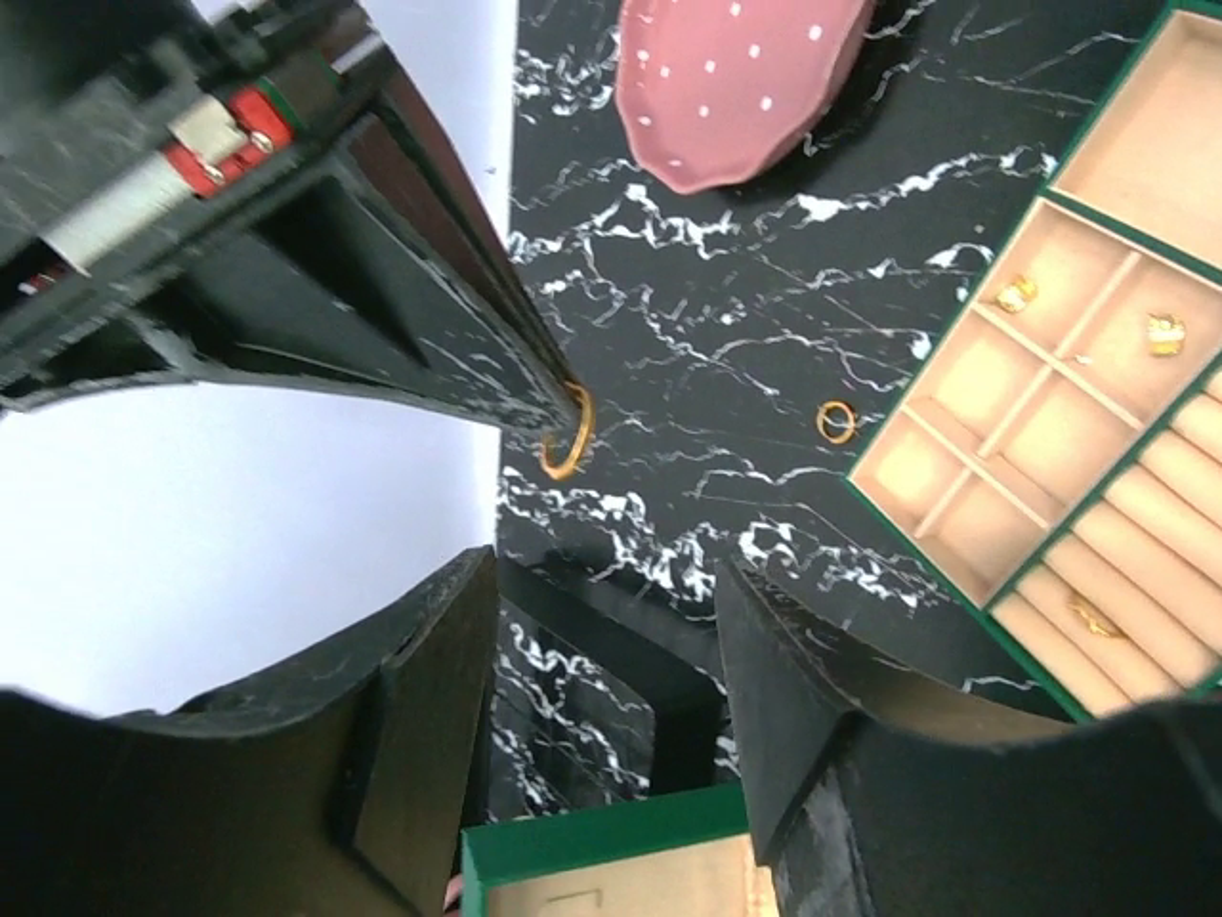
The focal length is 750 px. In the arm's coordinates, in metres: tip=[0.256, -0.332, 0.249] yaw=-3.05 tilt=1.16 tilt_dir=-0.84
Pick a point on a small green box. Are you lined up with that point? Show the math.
Small green box: at (1045, 463)
Where the gripper would land if it went straight down: (1073, 511)
Gap right in the image: about -0.015 m
Gap up in the image: about 0.017 m
Image right, in the arm's axes = (cos(yaw), sin(yaw)) = (cos(-3.05), sin(-3.05)) = (-0.996, -0.091)
Image up, in the arm's axes = (-sin(yaw), cos(yaw)) = (0.091, -0.996)
Move = gap right * image right + gap up * image up = -0.015 * (-0.996, -0.091) + 0.017 * (0.091, -0.996) = (0.016, -0.016) m
New position = tip + move = (0.256, -0.332) + (0.016, -0.016) = (0.272, -0.348) m
Distance to move = sqrt(0.016^2 + (-0.016)^2) = 0.023 m
Lined up (within 0.02 m)? 0.023 >= 0.02, so no
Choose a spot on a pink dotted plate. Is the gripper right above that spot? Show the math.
Pink dotted plate: at (722, 81)
Where the gripper would land if it went straight down: (1073, 511)
Gap right in the image: about -0.197 m
Gap up in the image: about 0.233 m
Image right, in the arm's axes = (cos(yaw), sin(yaw)) = (cos(-3.05), sin(-3.05)) = (-0.996, -0.091)
Image up, in the arm's axes = (-sin(yaw), cos(yaw)) = (0.091, -0.996)
Move = gap right * image right + gap up * image up = -0.197 * (-0.996, -0.091) + 0.233 * (0.091, -0.996) = (0.217, -0.214) m
New position = tip + move = (0.256, -0.332) + (0.217, -0.214) = (0.473, -0.546) m
Distance to move = sqrt(0.217^2 + (-0.214)^2) = 0.305 m
Lined up (within 0.02 m)? 0.305 >= 0.02, so no
